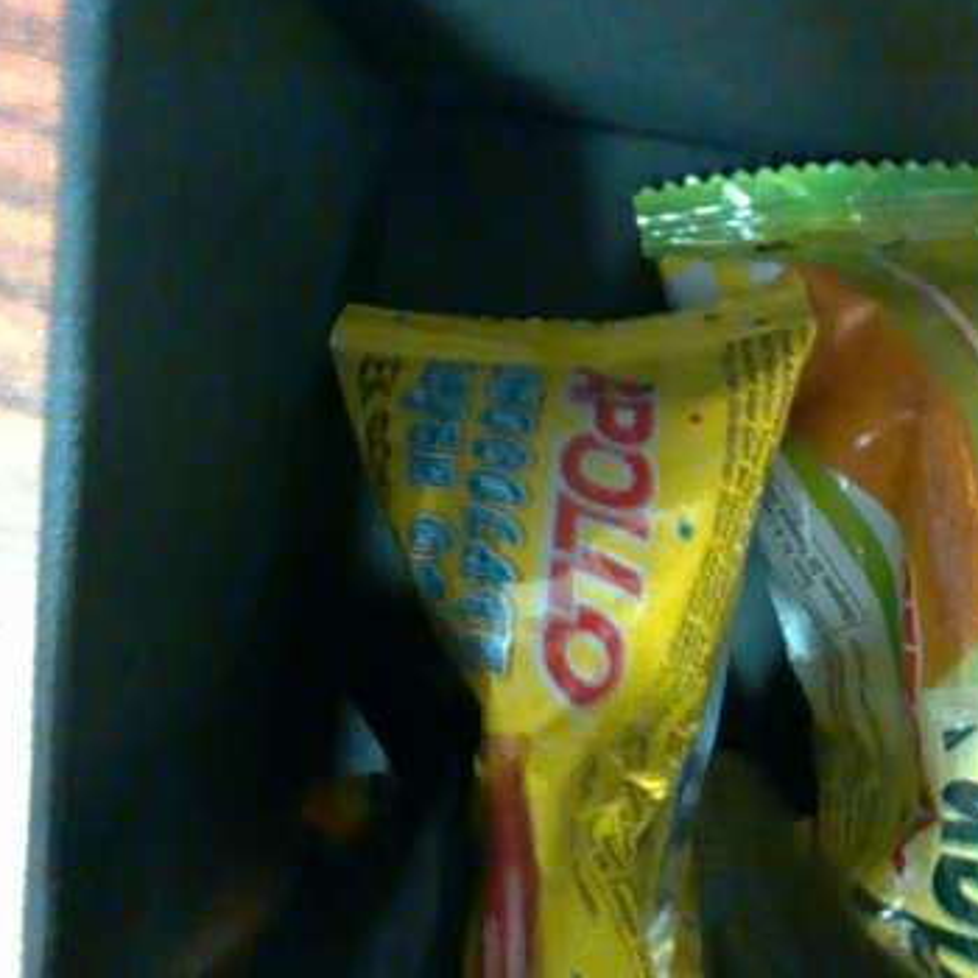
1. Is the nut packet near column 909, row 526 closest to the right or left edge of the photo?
right
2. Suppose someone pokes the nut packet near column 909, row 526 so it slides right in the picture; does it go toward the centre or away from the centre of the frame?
away from the centre
